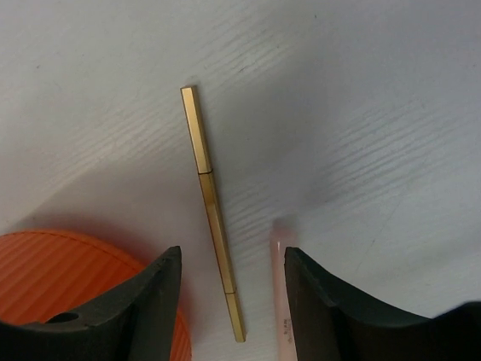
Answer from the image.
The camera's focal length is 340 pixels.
the pale pink stick at pixel column 282, row 313 offset from gripper (L/R): 2.9 cm to the right
the ribbed orange cup vs the slim tan stick at pixel column 210, row 202 nearest fingers: The slim tan stick
